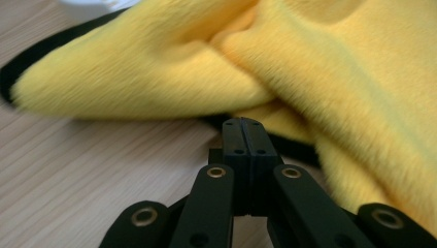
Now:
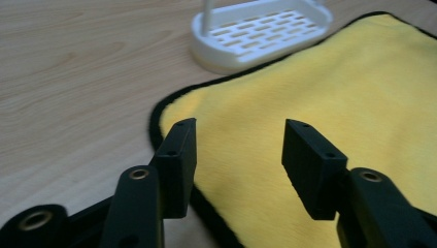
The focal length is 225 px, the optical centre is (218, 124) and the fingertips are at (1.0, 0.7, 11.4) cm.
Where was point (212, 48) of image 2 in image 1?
[80, 4]
